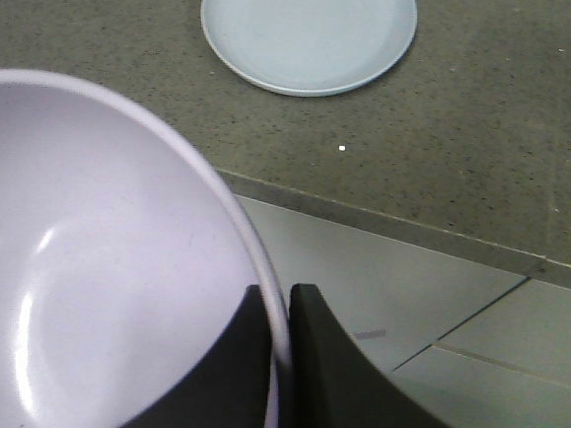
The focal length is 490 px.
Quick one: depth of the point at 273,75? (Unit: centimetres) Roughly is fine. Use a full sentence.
The camera is separated from the point at 273,75 by 49 cm.
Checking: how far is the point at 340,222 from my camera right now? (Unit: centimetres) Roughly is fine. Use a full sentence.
The distance between the camera and the point at 340,222 comes out to 45 cm.
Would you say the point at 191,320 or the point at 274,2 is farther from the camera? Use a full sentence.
Measured from the camera, the farther of the point at 191,320 and the point at 274,2 is the point at 274,2.
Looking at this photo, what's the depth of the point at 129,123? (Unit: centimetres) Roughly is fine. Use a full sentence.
The point at 129,123 is at a depth of 14 cm.
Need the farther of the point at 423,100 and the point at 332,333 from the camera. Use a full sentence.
Given the point at 423,100 and the point at 332,333, the farther one from the lens is the point at 423,100.
